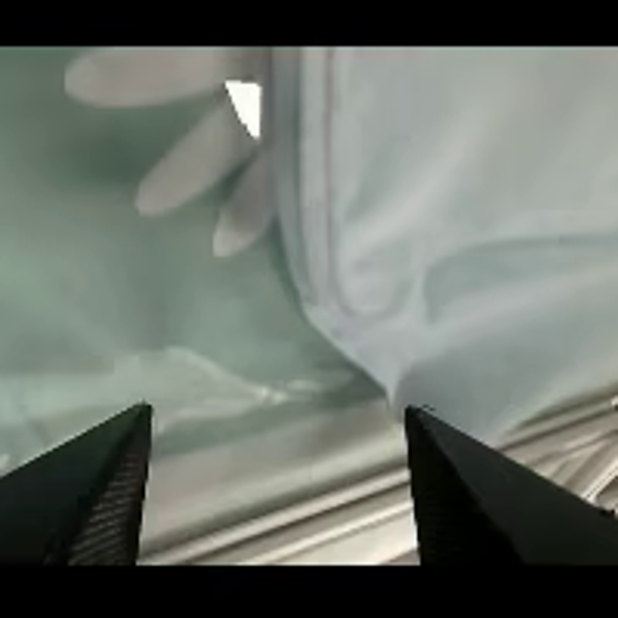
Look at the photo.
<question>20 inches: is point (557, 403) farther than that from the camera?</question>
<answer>No</answer>
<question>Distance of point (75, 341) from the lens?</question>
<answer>6.6 inches</answer>
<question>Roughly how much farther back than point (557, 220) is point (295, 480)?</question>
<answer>2.1 inches</answer>
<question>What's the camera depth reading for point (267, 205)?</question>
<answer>6.5 inches</answer>
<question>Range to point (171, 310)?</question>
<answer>6.9 inches</answer>
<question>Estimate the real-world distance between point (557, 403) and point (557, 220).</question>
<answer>6.2 inches</answer>
